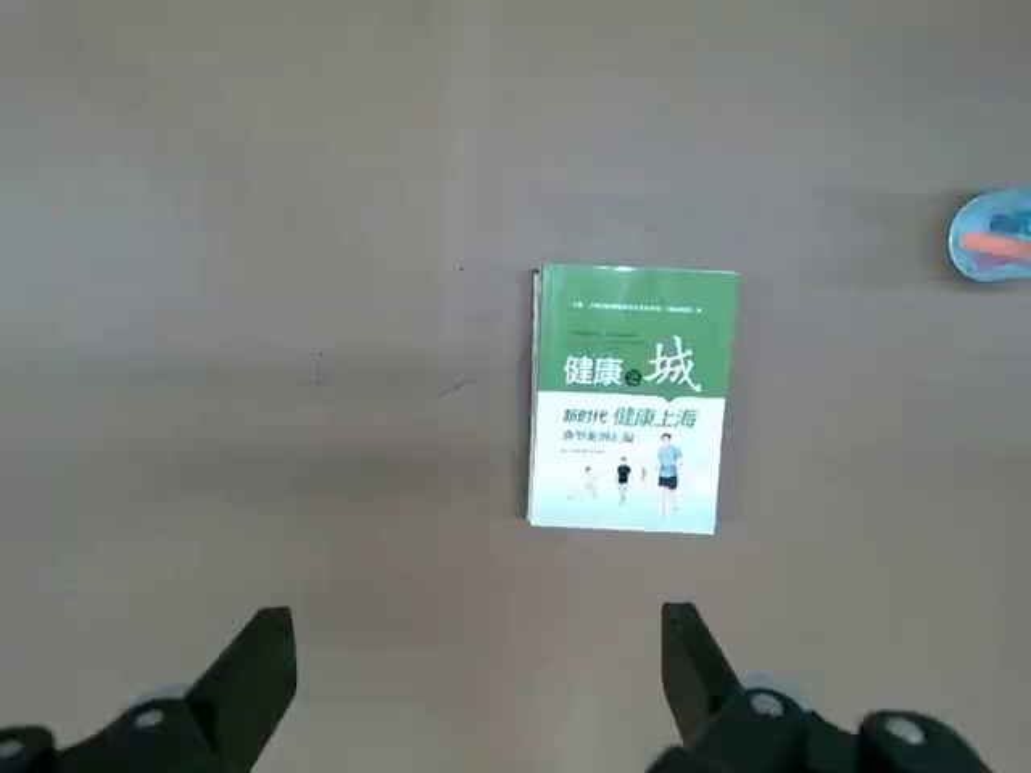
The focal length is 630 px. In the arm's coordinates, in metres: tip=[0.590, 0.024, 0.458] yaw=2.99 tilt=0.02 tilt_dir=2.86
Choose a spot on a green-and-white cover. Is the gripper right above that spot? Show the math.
Green-and-white cover: at (632, 342)
Spot straight below the gripper: (501, 391)
Offset right in the image ≈ 0.118 m
Offset up in the image ≈ 0.047 m
Image right, in the arm's axes = (cos(yaw), sin(yaw)) = (cos(2.99), sin(2.99)) = (-0.989, 0.151)
Image up, in the arm's axes = (-sin(yaw), cos(yaw)) = (-0.151, -0.989)
Move = offset right × image right + offset up × image up = 0.118 × (-0.989, 0.151) + 0.047 × (-0.151, -0.989) = (-0.124, -0.029) m
Goal = tip + move = (0.590, 0.024) + (-0.124, -0.029) = (0.466, -0.005) m
Length of the move = √((-0.124)² + (-0.029)²) = 0.127 m
Lined up (within 0.02 m)? 0.127 ≥ 0.02, so no
